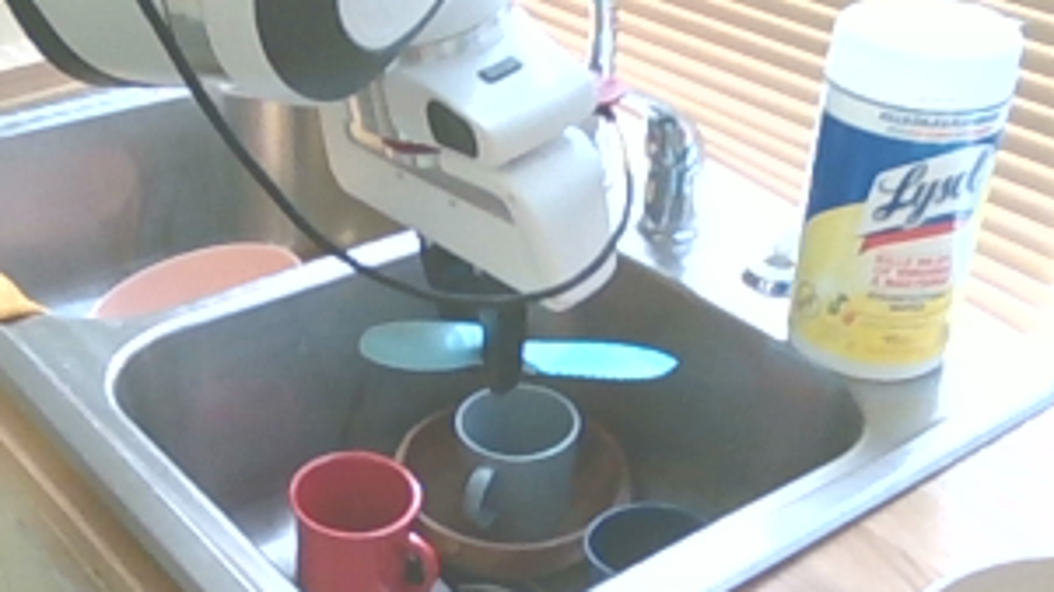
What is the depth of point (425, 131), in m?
0.619
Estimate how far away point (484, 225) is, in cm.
66.0
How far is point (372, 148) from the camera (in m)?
0.712
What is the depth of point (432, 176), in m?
0.677
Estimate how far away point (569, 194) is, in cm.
60.9
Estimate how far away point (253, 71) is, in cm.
52.6
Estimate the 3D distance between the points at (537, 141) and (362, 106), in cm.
9.4
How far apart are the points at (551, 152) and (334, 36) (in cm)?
13.3
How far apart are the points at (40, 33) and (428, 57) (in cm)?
16.4
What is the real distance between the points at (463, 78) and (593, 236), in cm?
9.1
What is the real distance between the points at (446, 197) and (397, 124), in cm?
5.8
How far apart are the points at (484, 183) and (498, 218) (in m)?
0.018
